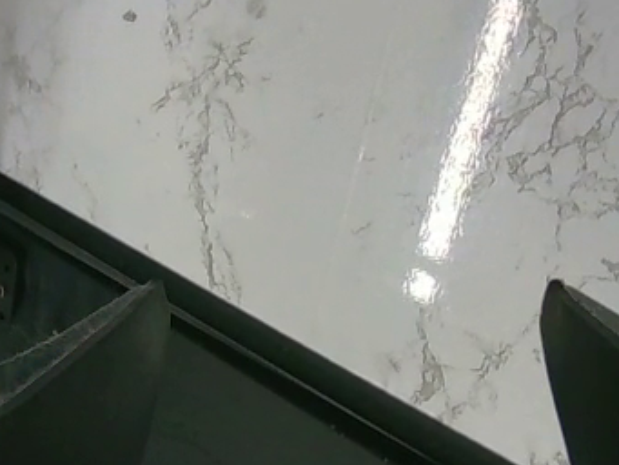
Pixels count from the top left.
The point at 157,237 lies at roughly 446 mm from the camera.
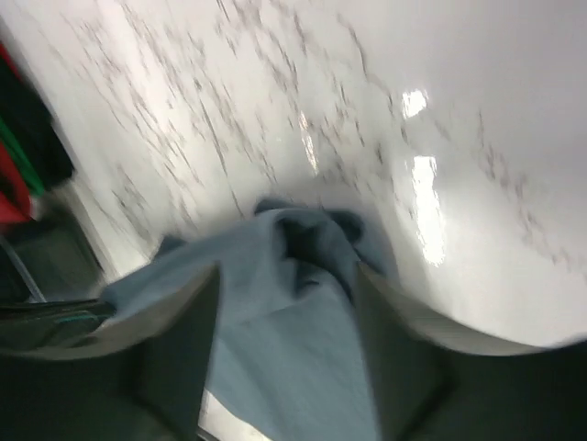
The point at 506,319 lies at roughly 175 mm from the camera.
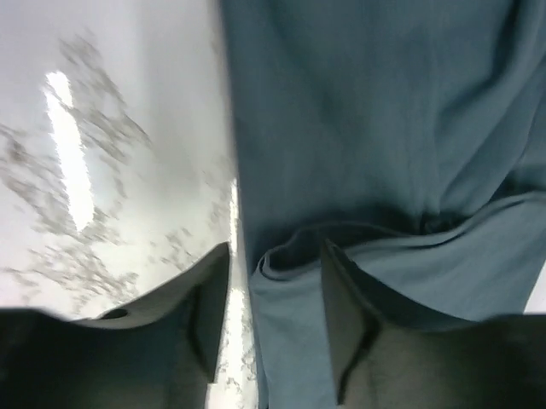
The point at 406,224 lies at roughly 219 mm from the camera.
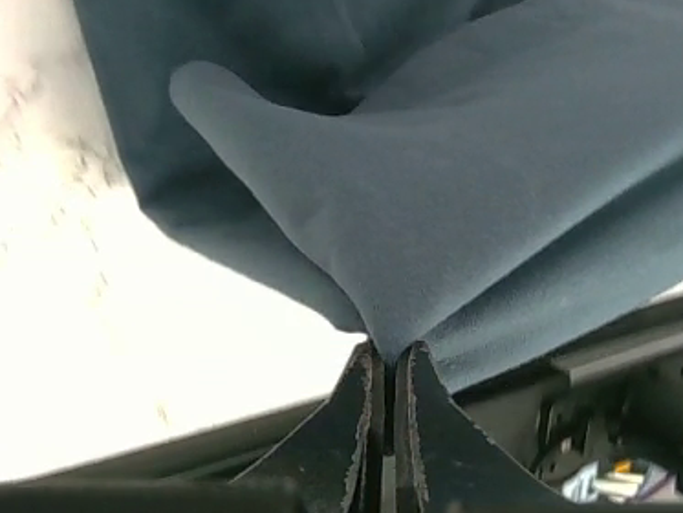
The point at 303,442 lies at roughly 94 mm from the camera.
